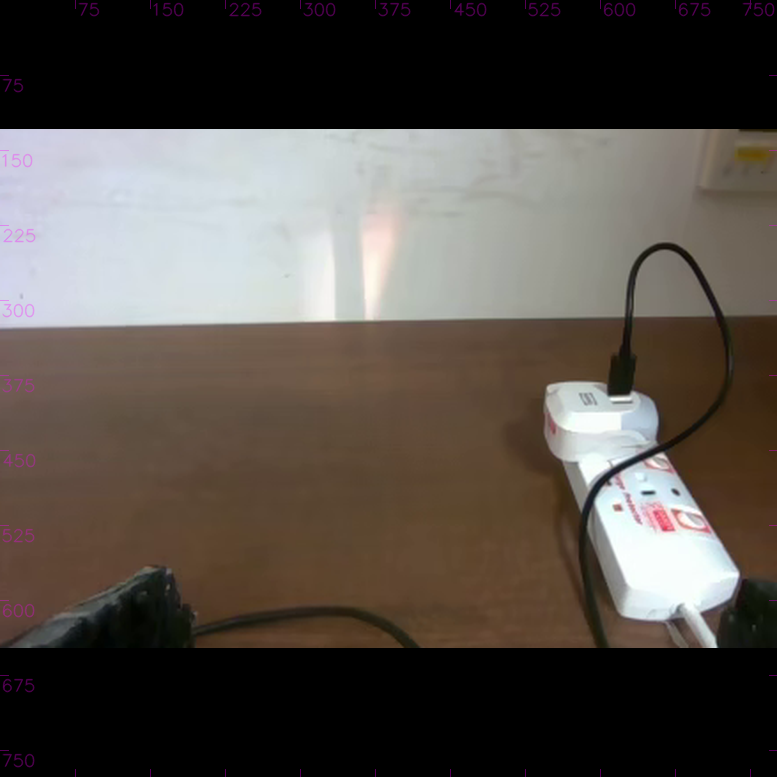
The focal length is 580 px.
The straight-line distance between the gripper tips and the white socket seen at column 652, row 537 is 242 mm.
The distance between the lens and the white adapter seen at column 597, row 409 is 365 mm.
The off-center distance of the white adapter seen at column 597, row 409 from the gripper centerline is 85 mm to the right.
